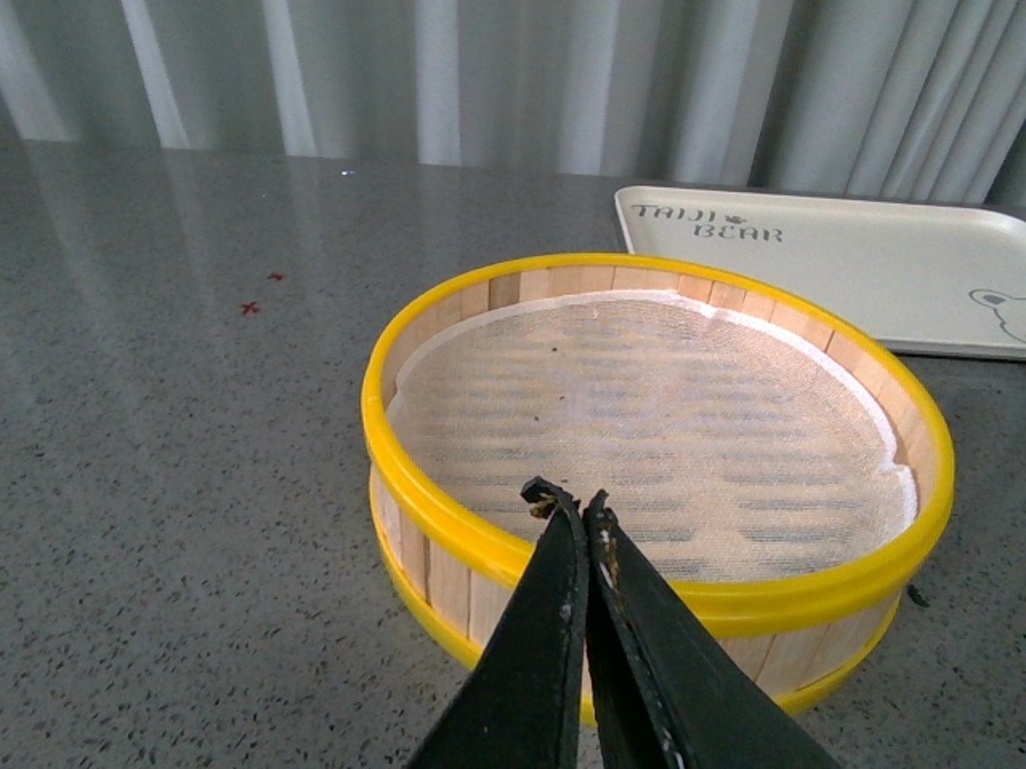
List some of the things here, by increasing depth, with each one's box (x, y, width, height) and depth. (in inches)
- yellow-rimmed wooden bowl: [362, 253, 592, 460], 7.0 in
- white rectangular tray: [616, 186, 410, 173], 24.2 in

